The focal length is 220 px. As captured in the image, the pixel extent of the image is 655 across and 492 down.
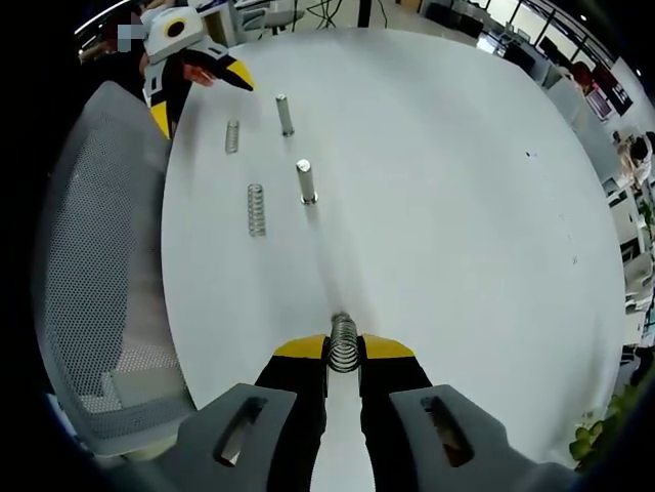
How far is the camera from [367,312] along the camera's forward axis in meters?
0.185

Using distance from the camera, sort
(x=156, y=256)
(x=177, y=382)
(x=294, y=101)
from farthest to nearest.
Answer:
(x=294, y=101), (x=156, y=256), (x=177, y=382)

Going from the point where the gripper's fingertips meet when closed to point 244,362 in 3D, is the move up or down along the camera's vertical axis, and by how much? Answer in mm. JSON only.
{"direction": "down", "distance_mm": 50}

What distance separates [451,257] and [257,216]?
0.202 m

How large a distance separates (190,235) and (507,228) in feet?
1.241

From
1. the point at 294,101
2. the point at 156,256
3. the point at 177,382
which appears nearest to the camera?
the point at 177,382

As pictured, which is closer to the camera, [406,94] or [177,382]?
[177,382]

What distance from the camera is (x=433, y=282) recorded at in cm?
19.3

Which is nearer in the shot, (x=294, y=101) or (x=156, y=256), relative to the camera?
(x=156, y=256)

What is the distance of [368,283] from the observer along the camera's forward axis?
19.2 centimetres

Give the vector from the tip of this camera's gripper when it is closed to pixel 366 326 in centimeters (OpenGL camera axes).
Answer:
(2.4, -1.3, -5.5)

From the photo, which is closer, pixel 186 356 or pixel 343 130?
pixel 186 356

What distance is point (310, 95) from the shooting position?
0.855 feet

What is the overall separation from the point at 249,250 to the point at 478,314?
0.801ft

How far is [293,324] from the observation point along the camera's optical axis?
18.0 centimetres

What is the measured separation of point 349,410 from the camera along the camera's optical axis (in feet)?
0.516

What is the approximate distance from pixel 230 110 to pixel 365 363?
34.8 centimetres

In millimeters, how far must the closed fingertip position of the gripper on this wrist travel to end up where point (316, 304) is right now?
64

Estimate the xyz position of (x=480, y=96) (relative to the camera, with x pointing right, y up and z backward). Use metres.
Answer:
(0.298, 0.299, -0.294)

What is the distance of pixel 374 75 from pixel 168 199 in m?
0.367

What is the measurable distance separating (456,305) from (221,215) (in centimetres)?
26.0

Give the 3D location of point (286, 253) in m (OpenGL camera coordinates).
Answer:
(-0.046, -0.010, -0.197)

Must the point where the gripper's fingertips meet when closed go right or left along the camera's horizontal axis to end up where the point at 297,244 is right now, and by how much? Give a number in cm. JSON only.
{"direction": "left", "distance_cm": 4.0}

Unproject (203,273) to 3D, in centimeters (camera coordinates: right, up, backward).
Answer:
(-13.4, -3.1, -18.9)

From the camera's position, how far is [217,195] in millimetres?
213

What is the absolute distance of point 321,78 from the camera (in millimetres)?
276

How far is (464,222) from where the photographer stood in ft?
0.696
